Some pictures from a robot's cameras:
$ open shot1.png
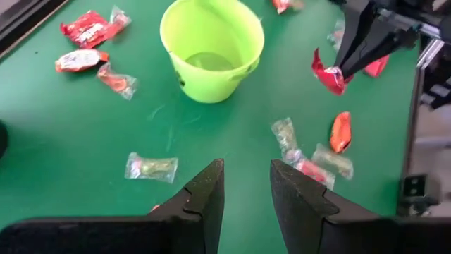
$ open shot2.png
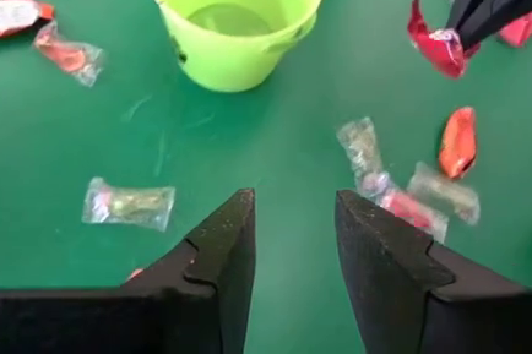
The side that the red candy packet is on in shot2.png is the right.
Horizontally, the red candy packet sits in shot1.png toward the right.
